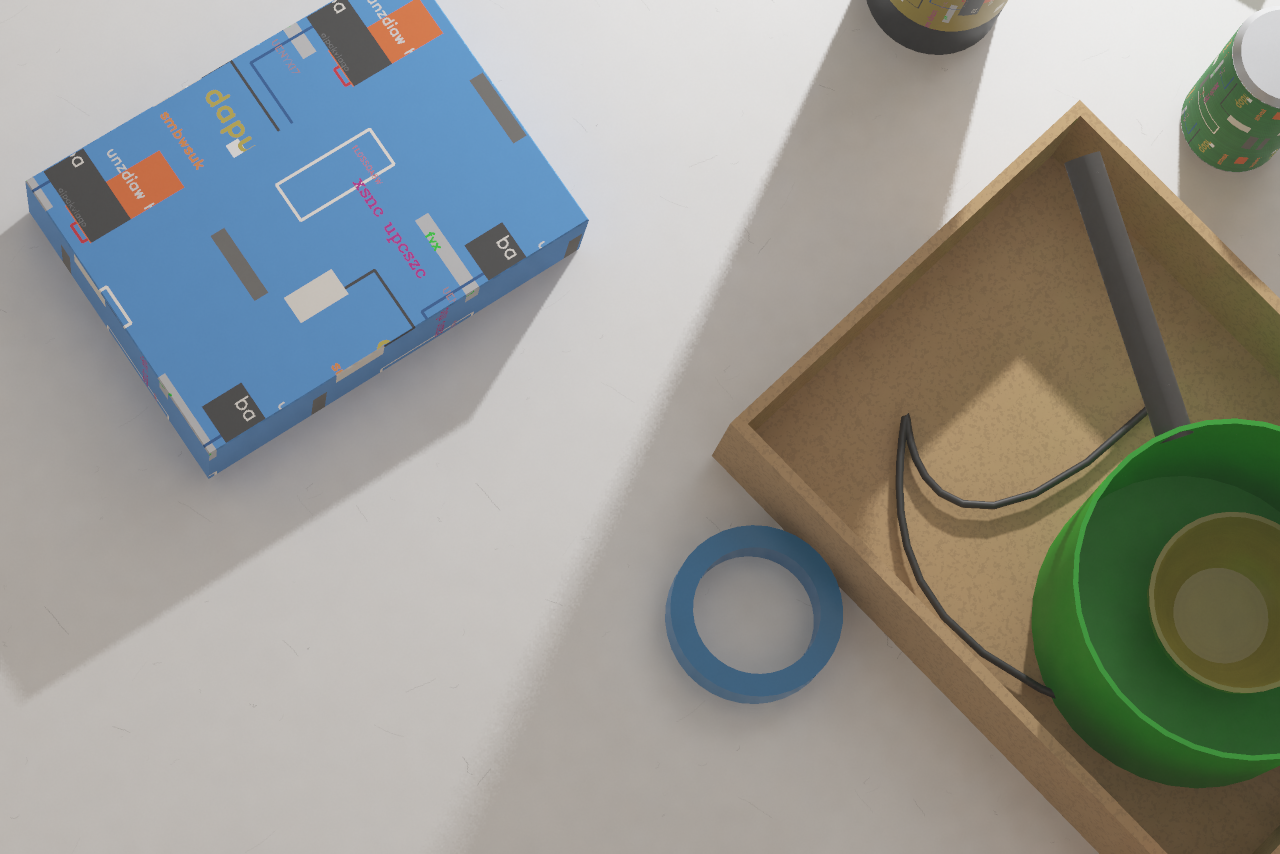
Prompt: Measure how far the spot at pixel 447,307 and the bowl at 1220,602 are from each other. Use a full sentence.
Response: Between the spot at pixel 447,307 and the bowl at 1220,602, the distance is 0.50 meters.

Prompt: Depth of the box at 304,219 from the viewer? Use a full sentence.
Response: The box at 304,219 lies at roughly 2.06 meters from the camera.

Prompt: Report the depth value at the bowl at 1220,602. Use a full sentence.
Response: The distance from the camera to the bowl at 1220,602 is 2.12 meters.

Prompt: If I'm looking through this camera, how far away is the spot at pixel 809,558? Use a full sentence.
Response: The spot at pixel 809,558 has a depth from the camera of 2.08 meters.

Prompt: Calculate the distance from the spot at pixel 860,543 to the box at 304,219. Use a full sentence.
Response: The Euclidean distance from the spot at pixel 860,543 to the box at 304,219 measures 0.38 meters.

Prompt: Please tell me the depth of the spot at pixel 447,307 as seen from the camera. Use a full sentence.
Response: The z-distance from the camera to the spot at pixel 447,307 is 2.06 meters.

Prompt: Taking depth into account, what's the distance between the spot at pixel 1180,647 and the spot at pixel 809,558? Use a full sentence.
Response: The Euclidean distance from the spot at pixel 1180,647 to the spot at pixel 809,558 measures 0.23 meters.

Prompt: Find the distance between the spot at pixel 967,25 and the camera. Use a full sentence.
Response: The distance from the camera to the spot at pixel 967,25 comes out to 2.16 meters.

